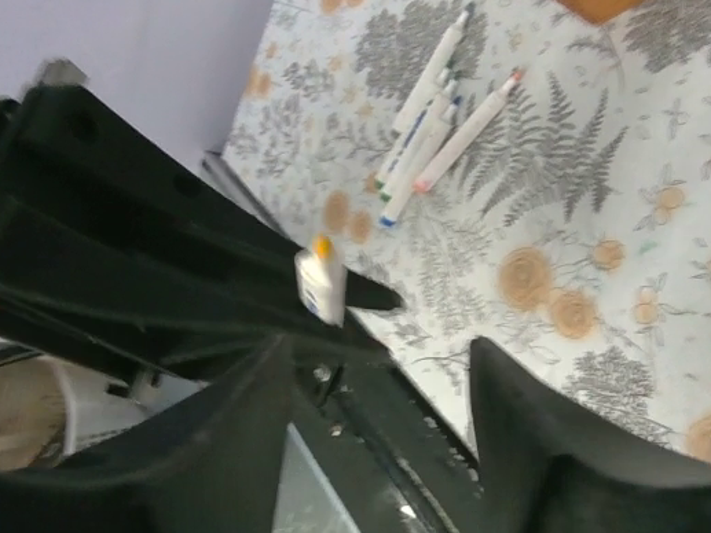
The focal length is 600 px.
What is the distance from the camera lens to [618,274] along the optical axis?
0.318 metres

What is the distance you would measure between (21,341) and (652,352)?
0.279m

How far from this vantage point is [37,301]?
15.7cm

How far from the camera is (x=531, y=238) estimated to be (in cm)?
36.6

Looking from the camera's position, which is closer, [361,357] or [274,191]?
[361,357]

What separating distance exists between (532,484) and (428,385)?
13.61 inches

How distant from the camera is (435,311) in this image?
42.5 centimetres

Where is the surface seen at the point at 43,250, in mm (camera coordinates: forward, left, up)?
(157, 80, 4)

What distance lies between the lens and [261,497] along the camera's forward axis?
0.110m

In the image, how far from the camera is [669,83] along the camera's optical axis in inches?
12.04

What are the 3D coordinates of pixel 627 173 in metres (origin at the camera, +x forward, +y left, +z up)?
(0.319, -0.149, 0.051)

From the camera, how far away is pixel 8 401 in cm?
78.8

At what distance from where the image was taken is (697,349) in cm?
28.1

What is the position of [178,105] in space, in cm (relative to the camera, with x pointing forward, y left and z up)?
(73.0, 21.2, 19.4)

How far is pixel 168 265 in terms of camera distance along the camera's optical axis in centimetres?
19.5

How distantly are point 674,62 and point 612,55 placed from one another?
3.8 centimetres

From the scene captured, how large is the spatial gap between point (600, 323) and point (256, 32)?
575 millimetres

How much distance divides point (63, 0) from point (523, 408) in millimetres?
682

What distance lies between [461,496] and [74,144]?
324 millimetres

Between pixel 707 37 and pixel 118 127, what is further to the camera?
pixel 707 37

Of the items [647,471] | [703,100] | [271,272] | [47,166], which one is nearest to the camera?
[647,471]

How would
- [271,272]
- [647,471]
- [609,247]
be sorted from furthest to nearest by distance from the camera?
[609,247] → [271,272] → [647,471]

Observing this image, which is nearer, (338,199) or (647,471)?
(647,471)
